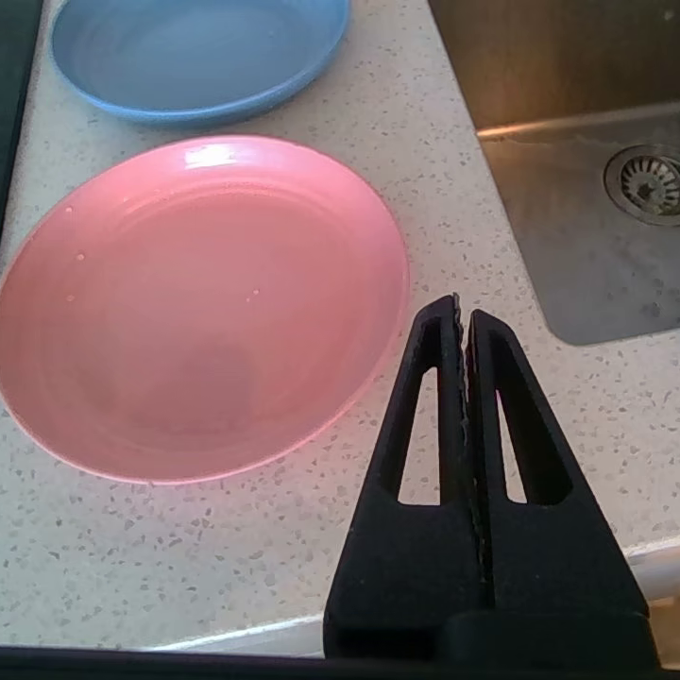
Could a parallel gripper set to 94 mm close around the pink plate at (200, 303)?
No
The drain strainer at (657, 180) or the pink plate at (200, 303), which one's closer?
The closer one is the pink plate.
